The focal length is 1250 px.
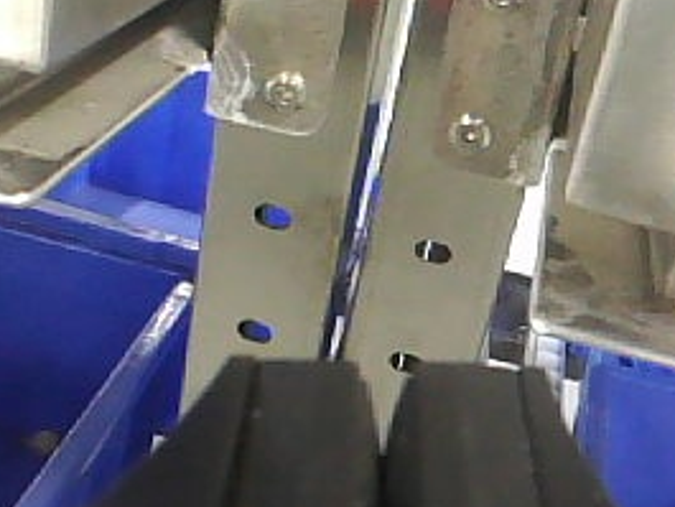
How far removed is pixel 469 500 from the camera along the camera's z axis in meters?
0.09

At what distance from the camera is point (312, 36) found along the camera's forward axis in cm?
39.4

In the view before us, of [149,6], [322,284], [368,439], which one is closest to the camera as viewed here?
[368,439]

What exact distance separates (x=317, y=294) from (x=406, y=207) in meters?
0.05

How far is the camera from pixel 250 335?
1.569ft

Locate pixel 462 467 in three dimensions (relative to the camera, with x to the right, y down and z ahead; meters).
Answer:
(0.009, 0.016, 0.096)

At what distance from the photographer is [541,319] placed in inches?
11.72

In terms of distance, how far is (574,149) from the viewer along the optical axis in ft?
0.88

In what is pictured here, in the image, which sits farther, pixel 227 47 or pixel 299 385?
pixel 227 47

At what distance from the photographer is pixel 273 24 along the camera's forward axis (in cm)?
39.2

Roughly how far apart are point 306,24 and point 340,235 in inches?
3.42

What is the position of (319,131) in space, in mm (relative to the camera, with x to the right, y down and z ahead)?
(-6, -41, 417)

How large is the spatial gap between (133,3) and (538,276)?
0.12 meters

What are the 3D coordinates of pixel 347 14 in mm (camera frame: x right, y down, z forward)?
(3, -76, 395)

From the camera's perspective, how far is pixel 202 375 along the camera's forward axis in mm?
478

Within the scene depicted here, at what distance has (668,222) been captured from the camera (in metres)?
0.26

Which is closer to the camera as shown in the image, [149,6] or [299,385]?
[299,385]

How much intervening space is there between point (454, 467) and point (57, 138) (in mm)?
223

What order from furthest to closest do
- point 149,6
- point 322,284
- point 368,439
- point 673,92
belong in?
point 322,284 > point 149,6 > point 673,92 > point 368,439

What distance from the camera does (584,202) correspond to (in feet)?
0.88

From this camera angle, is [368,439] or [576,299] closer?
[368,439]

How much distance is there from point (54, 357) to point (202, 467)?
0.87 meters
